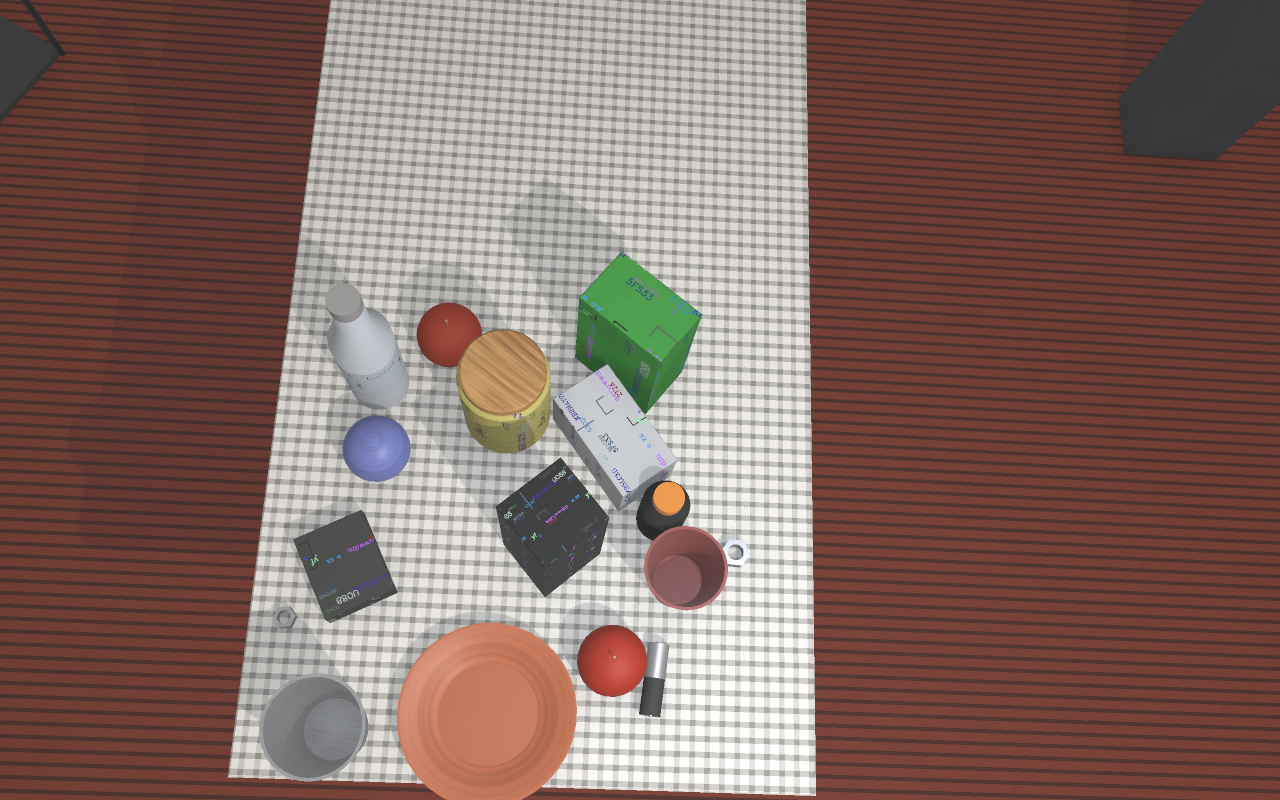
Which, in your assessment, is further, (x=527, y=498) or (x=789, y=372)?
(x=789, y=372)

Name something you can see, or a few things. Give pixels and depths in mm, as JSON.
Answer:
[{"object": "cup", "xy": [313, 727], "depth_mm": 1093}]

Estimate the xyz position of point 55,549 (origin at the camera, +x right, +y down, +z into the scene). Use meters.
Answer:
(-0.917, 0.235, 1.795)

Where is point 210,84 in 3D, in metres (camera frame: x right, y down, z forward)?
(-0.771, -0.566, 2.054)

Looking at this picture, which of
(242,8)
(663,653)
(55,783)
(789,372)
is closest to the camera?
(663,653)

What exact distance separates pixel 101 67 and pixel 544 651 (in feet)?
5.010

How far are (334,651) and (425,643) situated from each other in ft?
0.289

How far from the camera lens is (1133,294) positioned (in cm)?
207.3

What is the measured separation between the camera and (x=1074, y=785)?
5.936ft

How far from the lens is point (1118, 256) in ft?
6.869

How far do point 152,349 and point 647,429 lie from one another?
1128 millimetres

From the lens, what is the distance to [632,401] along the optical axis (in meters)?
1.140

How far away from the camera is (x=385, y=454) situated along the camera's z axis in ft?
3.668

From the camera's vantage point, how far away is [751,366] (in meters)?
1.240

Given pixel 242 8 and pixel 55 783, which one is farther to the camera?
pixel 242 8

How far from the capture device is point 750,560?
117.7 centimetres

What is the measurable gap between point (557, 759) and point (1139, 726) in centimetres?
117.9

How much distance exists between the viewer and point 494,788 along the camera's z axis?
1.079 meters
